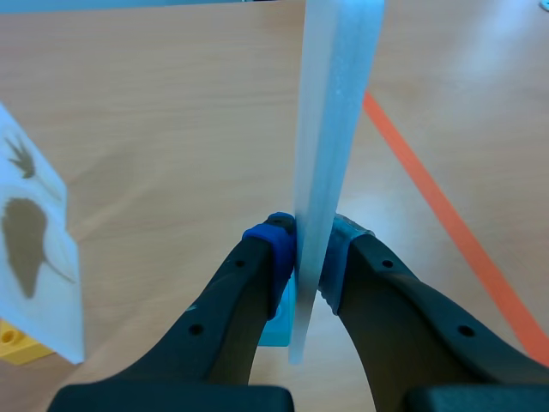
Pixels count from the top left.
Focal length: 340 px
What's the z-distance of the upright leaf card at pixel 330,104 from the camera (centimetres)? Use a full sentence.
The camera is separated from the upright leaf card at pixel 330,104 by 6.3 cm.
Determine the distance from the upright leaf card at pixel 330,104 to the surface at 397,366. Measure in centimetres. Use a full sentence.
The distance separating the upright leaf card at pixel 330,104 and the surface at 397,366 is roughly 6.2 cm.
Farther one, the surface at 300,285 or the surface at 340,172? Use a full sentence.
Between the surface at 300,285 and the surface at 340,172, the greater distance from the camera belongs to the surface at 300,285.
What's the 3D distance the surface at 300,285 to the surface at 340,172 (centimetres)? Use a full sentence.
The estimated distance from the surface at 340,172 to the surface at 300,285 is 4.4 cm.
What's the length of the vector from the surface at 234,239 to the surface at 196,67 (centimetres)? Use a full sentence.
The 3D distance between the surface at 234,239 and the surface at 196,67 comes to 25.4 cm.
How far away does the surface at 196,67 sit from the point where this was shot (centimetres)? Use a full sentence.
Along the camera's viewing axis, the surface at 196,67 is 40.7 cm out.
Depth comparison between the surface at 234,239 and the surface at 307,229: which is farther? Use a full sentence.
Between the surface at 234,239 and the surface at 307,229, the more distant from the lens is the surface at 234,239.
